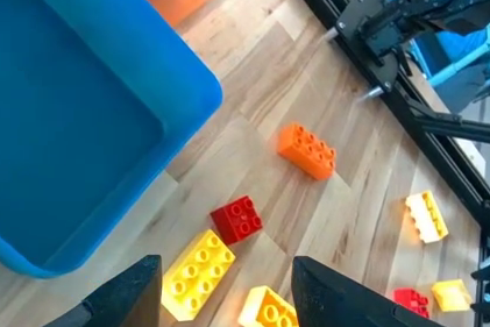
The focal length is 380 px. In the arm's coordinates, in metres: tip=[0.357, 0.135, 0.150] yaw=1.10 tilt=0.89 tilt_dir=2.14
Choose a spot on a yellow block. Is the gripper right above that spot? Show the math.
Yellow block: at (198, 270)
Where the gripper would land: (79, 322)
Gap right in the image ≈ 0.078 m
Gap up in the image ≈ 0.039 m
Image right, in the arm's axes = (cos(yaw), sin(yaw)) = (cos(1.10), sin(1.10)) = (0.454, 0.891)
Image up, in the arm's axes = (-sin(yaw), cos(yaw)) = (-0.891, 0.454)
Move = gap right × image right + gap up × image up = 0.078 × (0.454, 0.891) + 0.039 × (-0.891, 0.454) = (0.001, 0.087) m
Target = tip + move = (0.357, 0.135) + (0.001, 0.087) = (0.358, 0.222) m
Length of the move = √(0.001² + 0.087²) = 0.087 m
Lined up (within 0.02 m)? 0.087 ≥ 0.02, so no
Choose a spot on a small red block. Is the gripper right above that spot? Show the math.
Small red block: at (236, 219)
Where the gripper would land: (79, 322)
Gap right in the image ≈ 0.114 m
Gap up in the image ≈ 0.087 m
Image right, in the arm's axes = (cos(yaw), sin(yaw)) = (cos(1.10), sin(1.10)) = (0.454, 0.891)
Image up, in the arm's axes = (-sin(yaw), cos(yaw)) = (-0.891, 0.454)
Move = gap right × image right + gap up × image up = 0.114 × (0.454, 0.891) + 0.087 × (-0.891, 0.454) = (-0.026, 0.141) m
Target = tip + move = (0.357, 0.135) + (-0.026, 0.141) = (0.331, 0.276) m
Length of the move = √((-0.026)² + 0.141²) = 0.143 m
Lined up (within 0.02 m)? 0.143 ≥ 0.02, so no
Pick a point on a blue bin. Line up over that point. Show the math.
Blue bin: at (27, 101)
Where the gripper would land: (79, 322)
Gap right in the image ≈ -0.056 m
Gap up in the image ≈ 0.145 m
Image right, in the arm's axes = (cos(yaw), sin(yaw)) = (cos(1.10), sin(1.10)) = (0.454, 0.891)
Image up, in the arm's axes = (-sin(yaw), cos(yaw)) = (-0.891, 0.454)
Move = gap right × image right + gap up × image up = -0.056 × (0.454, 0.891) + 0.145 × (-0.891, 0.454) = (-0.155, 0.016) m
Target = tip + move = (0.357, 0.135) + (-0.155, 0.016) = (0.202, 0.151) m
Length of the move = √((-0.155)² + 0.016²) = 0.156 m
Lined up already (within 0.02 m)? 0.156 ≥ 0.02, so no
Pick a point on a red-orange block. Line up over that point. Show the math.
Red-orange block: at (306, 151)
Where the gripper would land: (79, 322)
Gap right in the image ≈ 0.204 m
Gap up in the image ≈ 0.178 m
Image right, in the arm's axes = (cos(yaw), sin(yaw)) = (cos(1.10), sin(1.10)) = (0.454, 0.891)
Image up, in the arm's axes = (-sin(yaw), cos(yaw)) = (-0.891, 0.454)
Move = gap right × image right + gap up × image up = 0.204 × (0.454, 0.891) + 0.178 × (-0.891, 0.454) = (-0.066, 0.263) m
Target = tip + move = (0.357, 0.135) + (-0.066, 0.263) = (0.291, 0.398) m
Length of the move = √((-0.066)² + 0.263²) = 0.271 m
Lined up already (within 0.02 m)? 0.271 ≥ 0.02, so no
